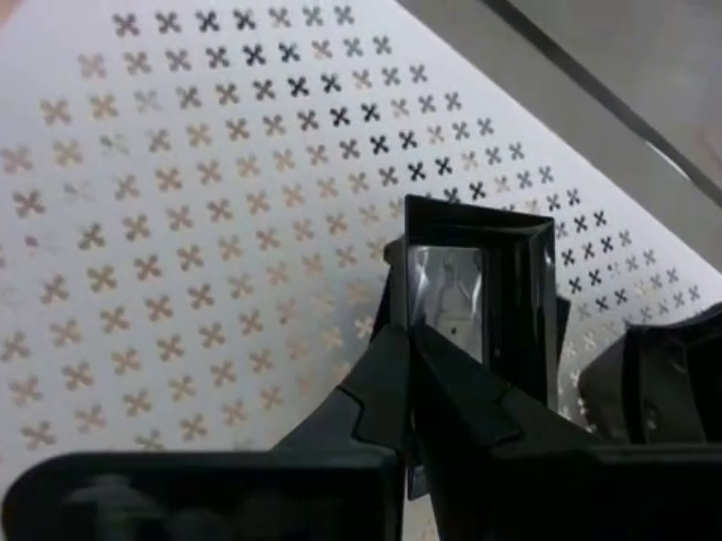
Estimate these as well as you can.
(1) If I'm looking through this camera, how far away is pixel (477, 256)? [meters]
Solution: 0.134 m
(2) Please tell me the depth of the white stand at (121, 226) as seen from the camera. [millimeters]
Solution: 132 mm
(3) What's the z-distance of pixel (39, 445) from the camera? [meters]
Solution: 0.121 m
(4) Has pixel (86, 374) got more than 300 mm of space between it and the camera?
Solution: no
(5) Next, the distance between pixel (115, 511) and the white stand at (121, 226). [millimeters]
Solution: 110 mm
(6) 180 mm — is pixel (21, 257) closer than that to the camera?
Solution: yes
